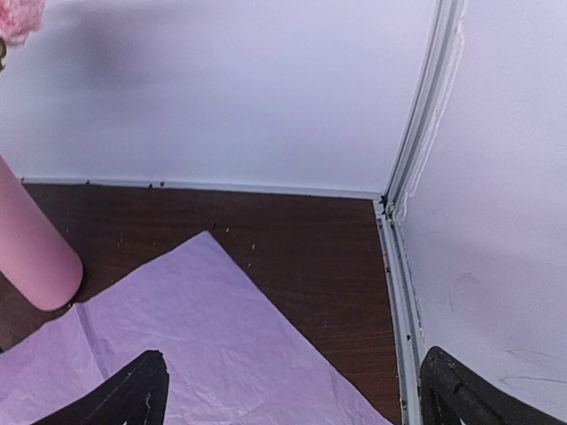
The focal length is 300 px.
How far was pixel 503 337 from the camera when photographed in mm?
235

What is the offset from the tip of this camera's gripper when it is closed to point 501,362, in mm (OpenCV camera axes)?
(219, 102, 136)

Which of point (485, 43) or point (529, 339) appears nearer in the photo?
point (529, 339)

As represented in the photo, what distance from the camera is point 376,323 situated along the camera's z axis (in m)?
0.402

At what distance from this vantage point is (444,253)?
399 millimetres

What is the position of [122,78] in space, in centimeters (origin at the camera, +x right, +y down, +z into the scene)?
(-29.6, -23.7, 44.5)

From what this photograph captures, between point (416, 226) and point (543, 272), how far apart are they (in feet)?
1.033

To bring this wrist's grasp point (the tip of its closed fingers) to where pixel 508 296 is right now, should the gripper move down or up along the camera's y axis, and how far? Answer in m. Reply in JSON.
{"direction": "down", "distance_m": 0.032}

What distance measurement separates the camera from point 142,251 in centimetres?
47.2

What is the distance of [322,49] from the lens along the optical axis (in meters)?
0.408

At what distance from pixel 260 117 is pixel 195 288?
30.1 cm

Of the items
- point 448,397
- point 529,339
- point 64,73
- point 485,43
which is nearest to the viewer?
point 448,397

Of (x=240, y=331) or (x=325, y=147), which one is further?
(x=325, y=147)

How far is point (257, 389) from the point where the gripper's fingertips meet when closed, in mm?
298

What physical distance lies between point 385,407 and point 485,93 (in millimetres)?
412

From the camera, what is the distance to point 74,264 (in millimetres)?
397

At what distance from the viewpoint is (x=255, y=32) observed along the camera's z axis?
0.394 m

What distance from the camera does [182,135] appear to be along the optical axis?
1.737ft

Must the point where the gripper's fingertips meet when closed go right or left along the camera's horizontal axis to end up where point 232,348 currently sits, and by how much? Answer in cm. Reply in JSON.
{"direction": "left", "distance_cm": 7.7}

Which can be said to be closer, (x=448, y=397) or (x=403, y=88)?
(x=448, y=397)

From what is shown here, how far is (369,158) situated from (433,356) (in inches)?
19.57

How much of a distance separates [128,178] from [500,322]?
0.712 metres

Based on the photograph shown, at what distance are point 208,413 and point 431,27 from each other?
0.618 meters

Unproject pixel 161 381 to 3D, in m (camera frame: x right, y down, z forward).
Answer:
(-0.045, 0.060, 0.088)

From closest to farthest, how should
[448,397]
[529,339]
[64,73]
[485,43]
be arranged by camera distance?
[448,397], [529,339], [485,43], [64,73]

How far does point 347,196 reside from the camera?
0.590 m

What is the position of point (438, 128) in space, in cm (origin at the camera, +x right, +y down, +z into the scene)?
(23.9, -13.0, 42.4)
